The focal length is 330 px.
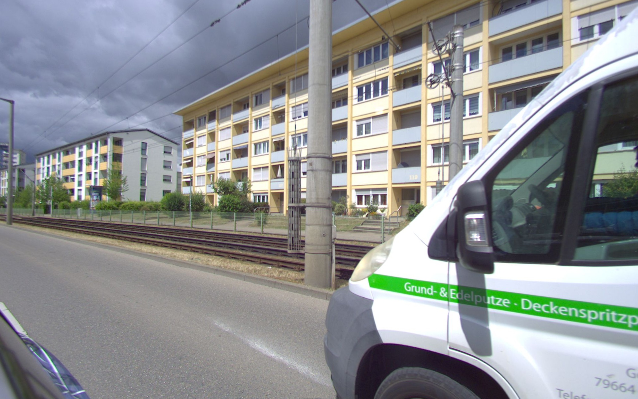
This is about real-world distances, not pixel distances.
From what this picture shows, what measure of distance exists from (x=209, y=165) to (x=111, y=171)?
18681mm

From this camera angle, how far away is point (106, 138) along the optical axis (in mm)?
57154

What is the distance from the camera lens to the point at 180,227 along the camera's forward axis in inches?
951

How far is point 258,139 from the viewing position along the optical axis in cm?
3514

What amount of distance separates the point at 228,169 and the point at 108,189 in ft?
75.6

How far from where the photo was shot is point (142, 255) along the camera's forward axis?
9161mm

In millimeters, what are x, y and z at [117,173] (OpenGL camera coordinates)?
(-29944, 3699, -50454)

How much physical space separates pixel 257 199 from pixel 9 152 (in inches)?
804

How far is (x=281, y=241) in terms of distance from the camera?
1527cm

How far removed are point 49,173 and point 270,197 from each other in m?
70.6

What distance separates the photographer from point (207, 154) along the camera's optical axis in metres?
43.1

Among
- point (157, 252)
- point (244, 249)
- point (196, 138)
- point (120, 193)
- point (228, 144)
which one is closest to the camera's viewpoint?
point (157, 252)

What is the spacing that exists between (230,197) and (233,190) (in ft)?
3.53

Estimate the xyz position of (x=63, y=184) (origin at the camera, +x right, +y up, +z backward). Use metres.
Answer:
(-49.63, 2.79, -65.79)

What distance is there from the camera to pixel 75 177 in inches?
2555

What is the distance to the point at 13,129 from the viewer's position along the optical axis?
86.2 ft

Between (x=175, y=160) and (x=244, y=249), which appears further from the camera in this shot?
(x=175, y=160)

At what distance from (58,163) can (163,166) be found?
2820 centimetres

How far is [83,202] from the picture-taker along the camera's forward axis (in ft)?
174

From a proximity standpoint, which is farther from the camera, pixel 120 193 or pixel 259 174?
pixel 120 193

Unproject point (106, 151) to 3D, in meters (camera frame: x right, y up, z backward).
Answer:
(-35.14, 7.65, -56.17)

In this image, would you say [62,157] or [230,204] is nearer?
[230,204]

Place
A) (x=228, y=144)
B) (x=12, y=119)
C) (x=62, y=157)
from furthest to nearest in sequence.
(x=62, y=157)
(x=228, y=144)
(x=12, y=119)
